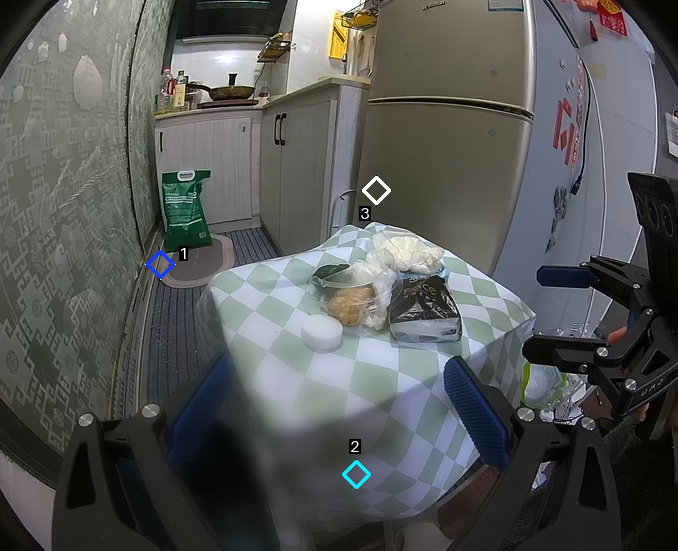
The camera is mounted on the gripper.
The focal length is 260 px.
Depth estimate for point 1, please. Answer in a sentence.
Its depth is about 41.4 in.
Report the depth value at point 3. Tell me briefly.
23.2 in.
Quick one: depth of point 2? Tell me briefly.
Around 5.6 in.
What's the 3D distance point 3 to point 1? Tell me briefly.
roughly 41.7 in
